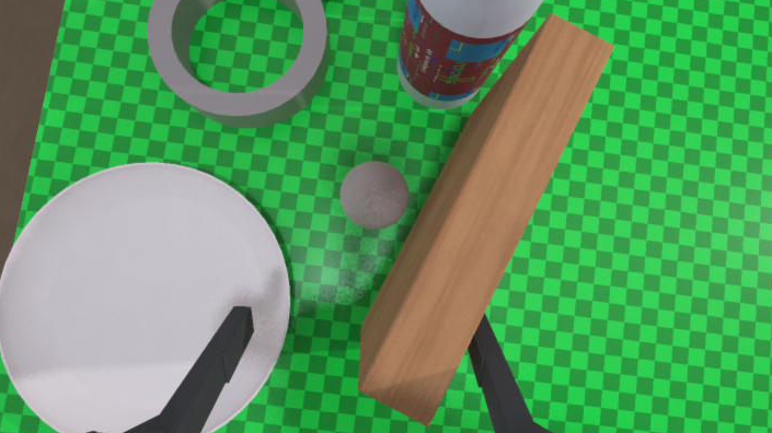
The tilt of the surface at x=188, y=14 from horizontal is 90°.
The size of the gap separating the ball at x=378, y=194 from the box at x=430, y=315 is 0.4 inches.
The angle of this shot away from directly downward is 5°.
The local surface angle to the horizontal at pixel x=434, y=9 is 90°.
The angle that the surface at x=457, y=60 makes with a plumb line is 0°.
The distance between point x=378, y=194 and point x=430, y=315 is 3.5 inches.
